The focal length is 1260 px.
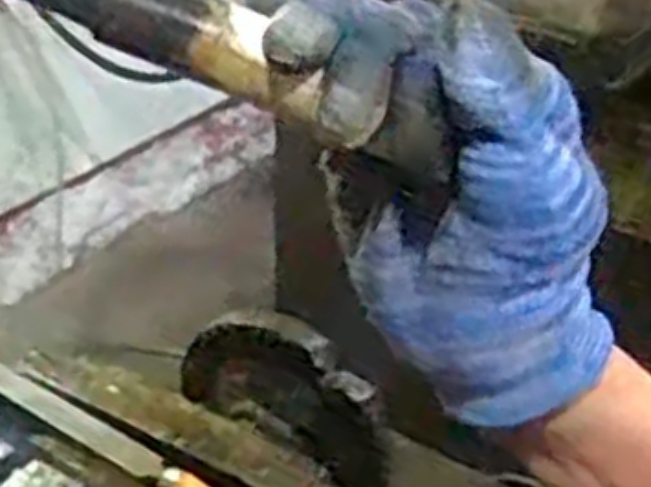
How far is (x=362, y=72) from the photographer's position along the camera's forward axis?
12.95 inches

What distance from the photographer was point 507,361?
1.153 ft

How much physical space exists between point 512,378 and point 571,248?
4.5 centimetres

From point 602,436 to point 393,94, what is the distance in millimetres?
117

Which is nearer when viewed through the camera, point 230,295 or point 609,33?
point 609,33

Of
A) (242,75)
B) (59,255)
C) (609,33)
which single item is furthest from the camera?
(59,255)

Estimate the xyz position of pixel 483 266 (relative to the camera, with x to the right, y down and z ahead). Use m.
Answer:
(0.041, 0.006, 0.332)

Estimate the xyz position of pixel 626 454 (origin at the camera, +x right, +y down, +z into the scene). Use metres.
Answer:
(0.087, 0.061, 0.367)

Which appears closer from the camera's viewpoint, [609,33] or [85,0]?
[85,0]

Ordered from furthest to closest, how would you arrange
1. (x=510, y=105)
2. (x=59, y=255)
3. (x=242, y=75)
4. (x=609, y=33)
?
1. (x=59, y=255)
2. (x=609, y=33)
3. (x=242, y=75)
4. (x=510, y=105)

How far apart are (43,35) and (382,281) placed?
1792 mm

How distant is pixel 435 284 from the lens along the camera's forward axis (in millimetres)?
344

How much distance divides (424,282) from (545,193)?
0.048 metres

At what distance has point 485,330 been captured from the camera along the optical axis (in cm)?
34.6

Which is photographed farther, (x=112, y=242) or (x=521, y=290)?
(x=112, y=242)

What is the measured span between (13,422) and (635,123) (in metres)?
0.936

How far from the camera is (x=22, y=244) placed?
2273mm

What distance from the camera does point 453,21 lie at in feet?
1.004

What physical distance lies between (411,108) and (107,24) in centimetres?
9.5

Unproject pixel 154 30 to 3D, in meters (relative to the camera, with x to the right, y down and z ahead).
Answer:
(-0.049, -0.061, 0.358)

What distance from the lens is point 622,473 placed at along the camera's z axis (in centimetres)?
36.9

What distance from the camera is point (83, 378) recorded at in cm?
74.1

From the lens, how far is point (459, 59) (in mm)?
307
